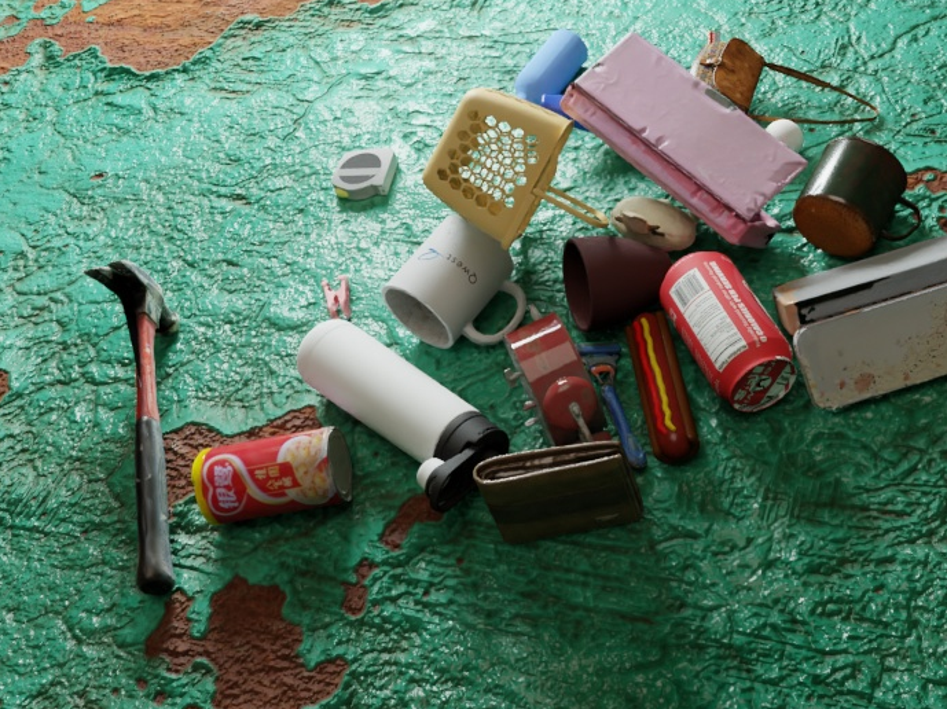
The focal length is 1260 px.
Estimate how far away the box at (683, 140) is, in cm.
118.8
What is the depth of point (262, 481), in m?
1.05
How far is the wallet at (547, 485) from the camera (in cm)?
100.2
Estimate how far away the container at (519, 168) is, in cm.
117.5
